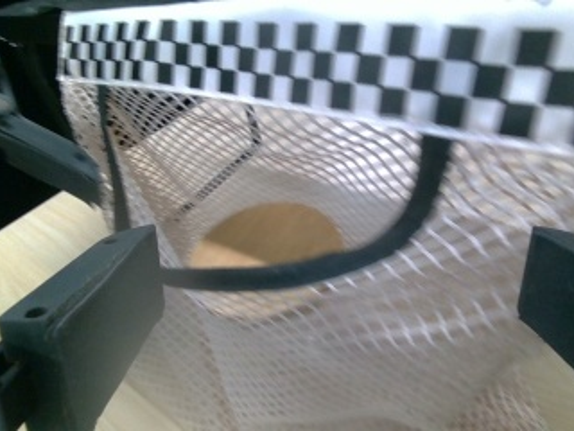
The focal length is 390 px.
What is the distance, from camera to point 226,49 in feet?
0.460

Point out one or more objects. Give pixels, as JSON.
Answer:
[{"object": "netting", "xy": [329, 351]}, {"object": "disc", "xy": [271, 234]}]

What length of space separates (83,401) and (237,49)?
115 millimetres

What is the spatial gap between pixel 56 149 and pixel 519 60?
15.9 cm

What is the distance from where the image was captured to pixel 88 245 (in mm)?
418

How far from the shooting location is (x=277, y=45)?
0.128 m

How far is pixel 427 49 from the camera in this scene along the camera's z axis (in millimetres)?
101

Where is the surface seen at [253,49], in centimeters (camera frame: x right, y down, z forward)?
(-1.1, -5.7, 13.4)

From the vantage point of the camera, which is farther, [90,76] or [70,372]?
[90,76]

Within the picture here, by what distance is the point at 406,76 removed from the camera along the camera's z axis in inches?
4.14

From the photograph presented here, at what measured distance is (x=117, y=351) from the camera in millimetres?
77

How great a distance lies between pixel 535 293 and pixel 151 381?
0.265 m

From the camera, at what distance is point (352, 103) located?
116 mm

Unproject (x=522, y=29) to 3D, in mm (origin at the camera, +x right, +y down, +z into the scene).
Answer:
(55, -43, 88)

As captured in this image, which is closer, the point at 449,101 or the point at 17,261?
the point at 449,101

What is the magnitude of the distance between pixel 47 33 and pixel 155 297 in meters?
0.208

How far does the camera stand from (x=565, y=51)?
0.084 metres

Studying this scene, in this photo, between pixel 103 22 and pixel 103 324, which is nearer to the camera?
pixel 103 324
